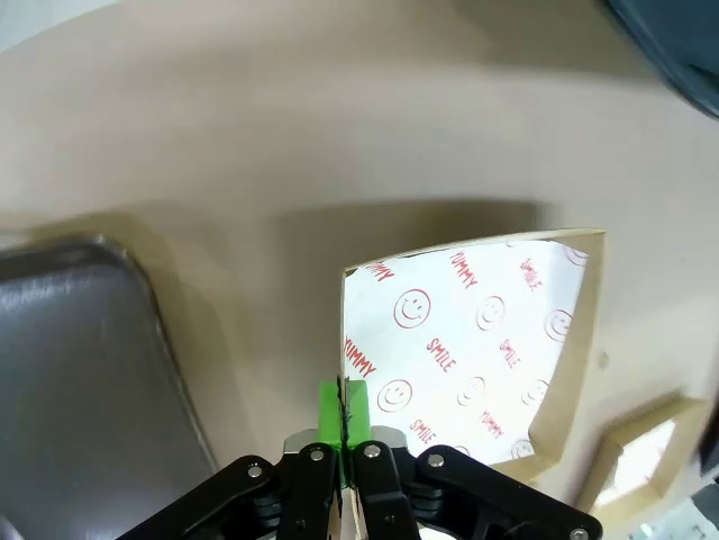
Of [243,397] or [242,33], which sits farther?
[243,397]

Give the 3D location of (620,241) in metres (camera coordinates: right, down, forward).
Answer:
(0.159, -0.021, 0.211)

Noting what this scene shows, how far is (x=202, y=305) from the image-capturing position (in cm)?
18.5

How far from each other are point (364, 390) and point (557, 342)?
0.127 m

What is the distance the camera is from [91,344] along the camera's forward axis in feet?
0.590

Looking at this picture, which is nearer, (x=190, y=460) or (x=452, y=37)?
(x=452, y=37)

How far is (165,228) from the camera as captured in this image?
0.170m

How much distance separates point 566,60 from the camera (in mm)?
170

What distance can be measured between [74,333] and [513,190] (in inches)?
9.41

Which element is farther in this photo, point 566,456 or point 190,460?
point 566,456

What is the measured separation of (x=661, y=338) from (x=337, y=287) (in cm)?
25.1

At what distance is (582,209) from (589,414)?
0.523 feet

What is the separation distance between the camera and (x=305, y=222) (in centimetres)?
17.9

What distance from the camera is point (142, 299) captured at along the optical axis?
17.7cm

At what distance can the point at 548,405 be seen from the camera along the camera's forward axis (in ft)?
0.694

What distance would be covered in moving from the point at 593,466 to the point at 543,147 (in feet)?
0.905

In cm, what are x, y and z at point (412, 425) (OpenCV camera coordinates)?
(2.6, 7.3, 18.7)

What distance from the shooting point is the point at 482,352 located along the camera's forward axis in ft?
0.631

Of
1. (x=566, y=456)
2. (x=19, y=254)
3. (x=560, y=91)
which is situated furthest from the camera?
(x=566, y=456)

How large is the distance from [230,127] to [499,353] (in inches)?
6.56

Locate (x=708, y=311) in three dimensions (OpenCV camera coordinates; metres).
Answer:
(0.298, 0.030, 0.253)

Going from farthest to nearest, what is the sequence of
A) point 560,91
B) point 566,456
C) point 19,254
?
point 566,456 > point 560,91 > point 19,254

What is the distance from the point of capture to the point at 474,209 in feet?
0.622
